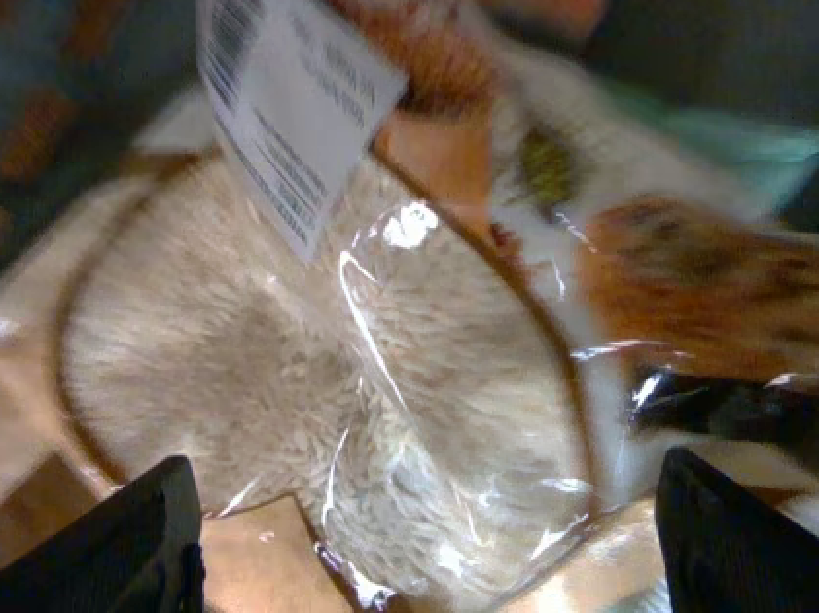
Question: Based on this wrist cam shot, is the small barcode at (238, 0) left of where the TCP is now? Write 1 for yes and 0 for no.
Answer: 1

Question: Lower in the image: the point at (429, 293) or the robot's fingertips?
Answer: The robot's fingertips.

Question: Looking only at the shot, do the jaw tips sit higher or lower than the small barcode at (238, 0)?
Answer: Lower.

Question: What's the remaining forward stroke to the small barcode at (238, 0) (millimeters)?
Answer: About 54 mm.

